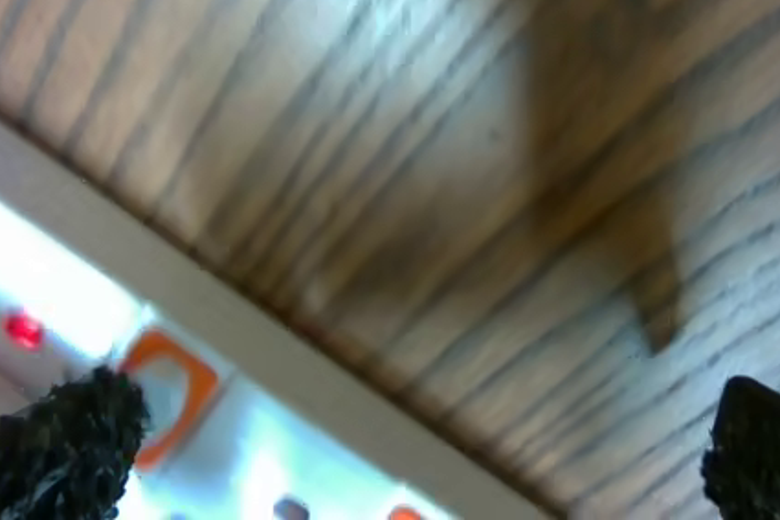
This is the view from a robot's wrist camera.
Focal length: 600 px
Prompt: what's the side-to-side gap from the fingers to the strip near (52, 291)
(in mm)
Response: left by 63

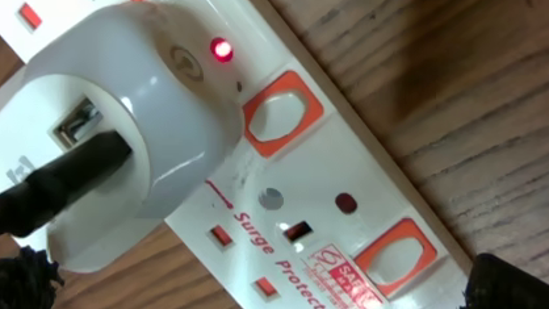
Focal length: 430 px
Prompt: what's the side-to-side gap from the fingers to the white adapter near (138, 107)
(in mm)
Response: left by 25

